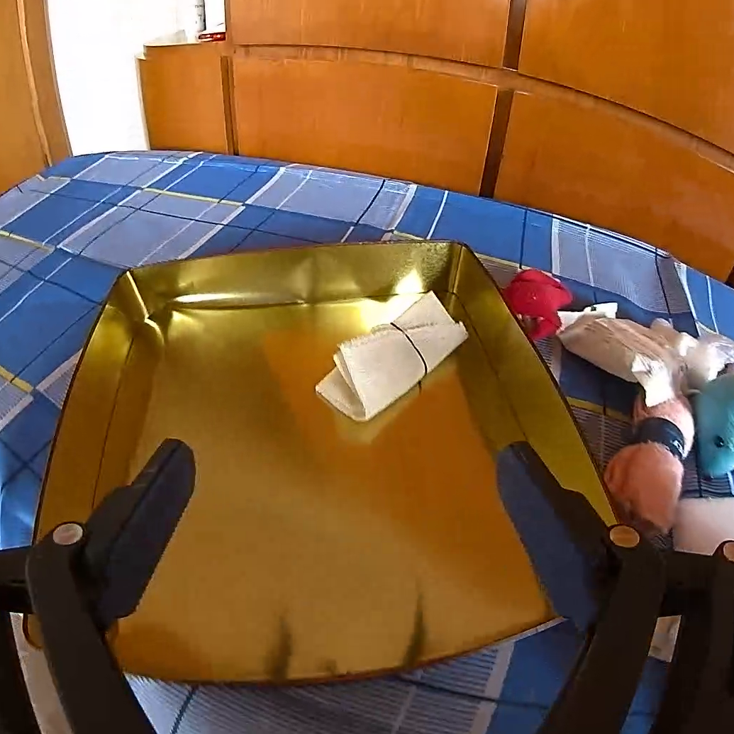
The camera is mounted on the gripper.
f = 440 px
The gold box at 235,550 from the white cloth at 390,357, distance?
0.148m

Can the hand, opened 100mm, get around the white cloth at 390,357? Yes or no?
yes

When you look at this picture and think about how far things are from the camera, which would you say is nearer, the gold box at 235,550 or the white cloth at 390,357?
the gold box

